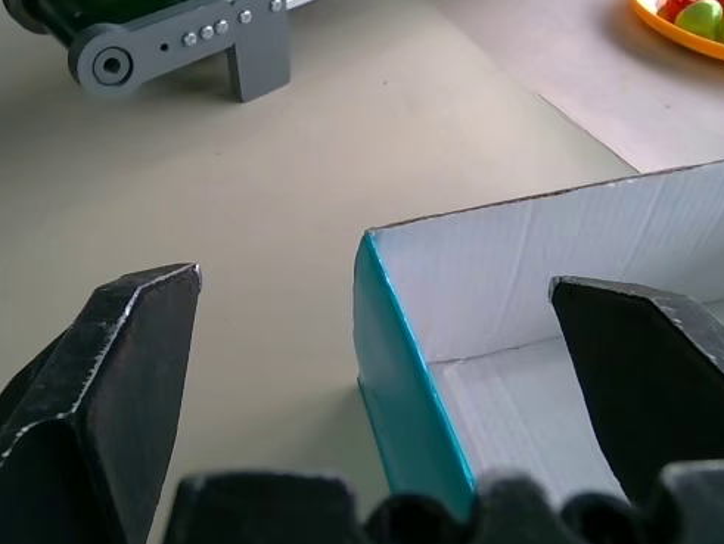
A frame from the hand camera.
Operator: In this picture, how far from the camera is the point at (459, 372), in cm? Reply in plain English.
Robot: Close to 25.0 cm.
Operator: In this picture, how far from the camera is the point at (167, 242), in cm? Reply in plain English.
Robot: Close to 28.5 cm.
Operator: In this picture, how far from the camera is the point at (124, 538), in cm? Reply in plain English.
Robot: Close to 6.4 cm.
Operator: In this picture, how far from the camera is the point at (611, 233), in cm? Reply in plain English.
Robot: Close to 22.7 cm.
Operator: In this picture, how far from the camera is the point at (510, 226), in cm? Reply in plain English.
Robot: Close to 20.6 cm.
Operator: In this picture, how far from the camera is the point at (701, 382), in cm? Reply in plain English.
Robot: Close to 6.8 cm.
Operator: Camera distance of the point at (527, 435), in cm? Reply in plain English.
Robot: 23.2 cm from the camera.
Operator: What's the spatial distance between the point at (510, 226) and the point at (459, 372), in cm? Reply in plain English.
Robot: They're about 7.4 cm apart.
